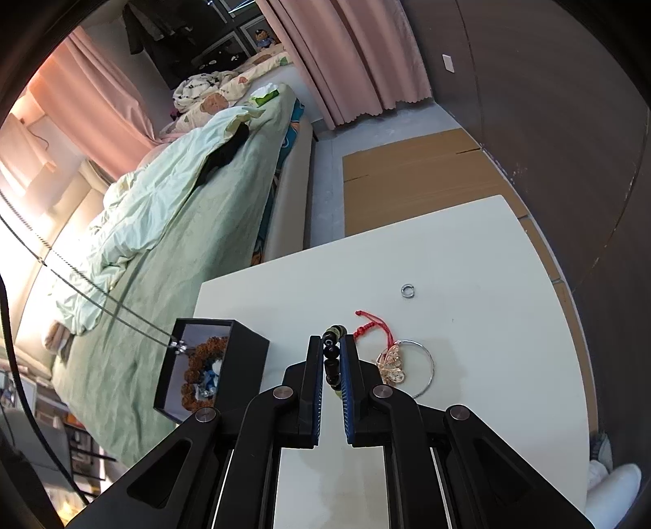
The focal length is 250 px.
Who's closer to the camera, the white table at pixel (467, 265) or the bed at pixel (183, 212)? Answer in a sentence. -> That would be the white table.
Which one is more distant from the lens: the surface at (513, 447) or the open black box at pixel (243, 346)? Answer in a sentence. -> The open black box at pixel (243, 346) is further.
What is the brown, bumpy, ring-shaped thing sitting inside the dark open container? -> It is a bracelet made of brown, rough-textured beads.
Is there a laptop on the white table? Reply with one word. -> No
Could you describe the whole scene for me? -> A black two-fingered gripper reaches over a white table in a bedroom, with a few pieces of jewelry and an open dark box on the table. Behind it is a bed with green bedding, and pink curtains hang around the room. Flattened cardboard lies on the floor beside the table.
